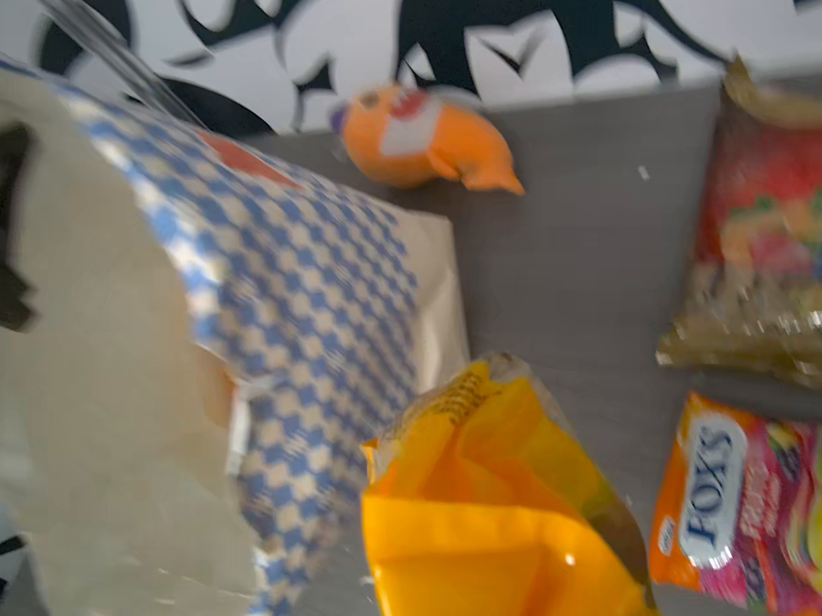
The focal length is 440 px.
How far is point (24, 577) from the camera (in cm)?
58.0
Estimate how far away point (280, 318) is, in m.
0.23
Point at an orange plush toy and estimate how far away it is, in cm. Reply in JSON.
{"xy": [410, 139], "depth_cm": 48.0}
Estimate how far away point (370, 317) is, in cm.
29.7
